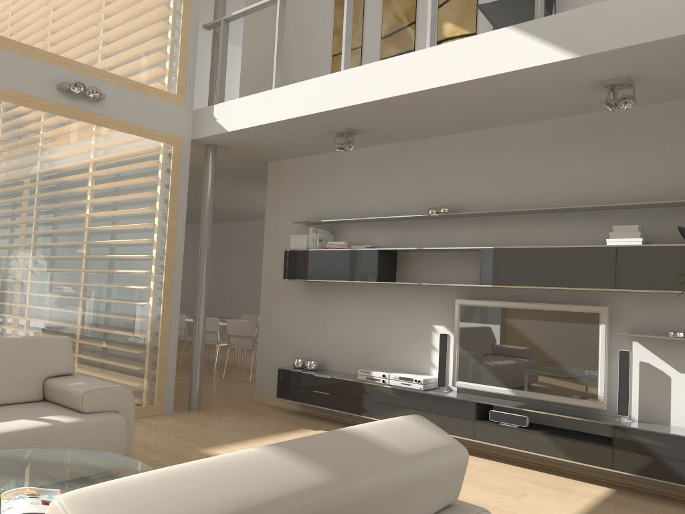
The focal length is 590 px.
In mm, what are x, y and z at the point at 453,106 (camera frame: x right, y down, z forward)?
(846, -1146, 4507)

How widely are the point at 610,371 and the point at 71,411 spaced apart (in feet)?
12.0

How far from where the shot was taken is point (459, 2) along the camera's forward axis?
5.33 meters

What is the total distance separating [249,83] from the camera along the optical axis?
23.4 ft

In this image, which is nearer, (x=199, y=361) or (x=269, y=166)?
(x=199, y=361)

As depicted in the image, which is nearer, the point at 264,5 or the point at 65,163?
the point at 65,163

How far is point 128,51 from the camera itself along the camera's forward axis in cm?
542

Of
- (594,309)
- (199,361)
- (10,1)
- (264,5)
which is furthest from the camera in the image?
(199,361)

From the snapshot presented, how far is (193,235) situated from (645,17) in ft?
39.0

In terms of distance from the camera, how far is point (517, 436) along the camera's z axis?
438cm

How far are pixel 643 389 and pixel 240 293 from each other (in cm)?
959

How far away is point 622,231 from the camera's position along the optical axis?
4.10 m

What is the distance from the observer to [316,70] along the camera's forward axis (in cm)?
644

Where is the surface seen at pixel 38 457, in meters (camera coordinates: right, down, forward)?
(-1.48, 0.97, 2.88)

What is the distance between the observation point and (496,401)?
15.2ft

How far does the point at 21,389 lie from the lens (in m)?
3.82

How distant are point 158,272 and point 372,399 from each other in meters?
2.34

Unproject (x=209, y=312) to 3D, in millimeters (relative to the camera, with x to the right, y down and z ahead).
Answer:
(-2984, 1240, 13333)

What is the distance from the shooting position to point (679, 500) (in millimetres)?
3868

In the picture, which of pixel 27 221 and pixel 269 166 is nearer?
pixel 27 221

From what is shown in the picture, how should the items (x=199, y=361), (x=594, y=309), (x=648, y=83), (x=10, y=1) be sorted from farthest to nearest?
(x=199, y=361)
(x=10, y=1)
(x=594, y=309)
(x=648, y=83)

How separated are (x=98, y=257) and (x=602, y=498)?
171 inches

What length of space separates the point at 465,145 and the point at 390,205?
90 cm
